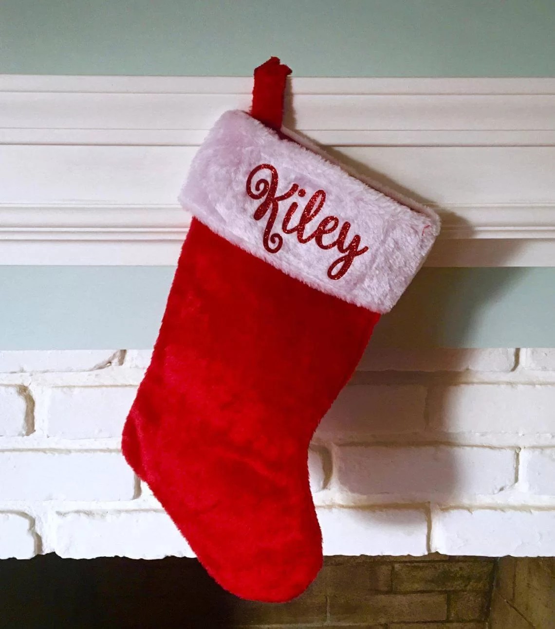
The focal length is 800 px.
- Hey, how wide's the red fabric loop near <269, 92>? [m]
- 0.031 m
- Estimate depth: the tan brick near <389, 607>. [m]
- 1.184 m
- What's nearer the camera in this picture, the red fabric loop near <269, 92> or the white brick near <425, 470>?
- the red fabric loop
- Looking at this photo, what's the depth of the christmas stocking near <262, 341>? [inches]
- 29.9 in
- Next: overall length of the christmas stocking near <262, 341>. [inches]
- 19.4 in
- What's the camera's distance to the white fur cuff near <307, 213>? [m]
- 0.734 m
